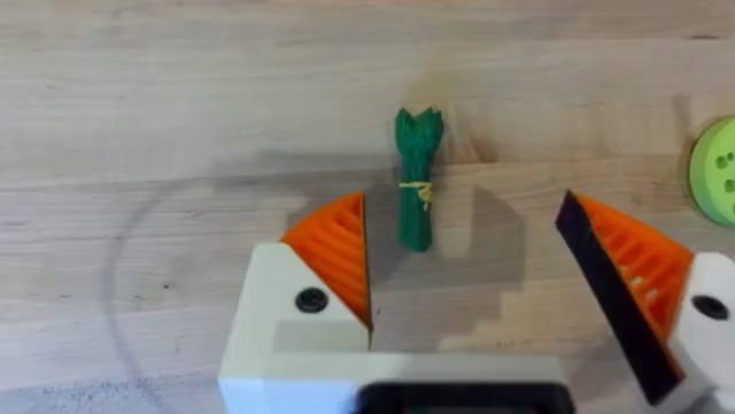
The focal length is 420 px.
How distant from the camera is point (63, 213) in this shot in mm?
192

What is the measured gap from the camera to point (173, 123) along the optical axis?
0.20 meters

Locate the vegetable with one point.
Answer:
(416,183)
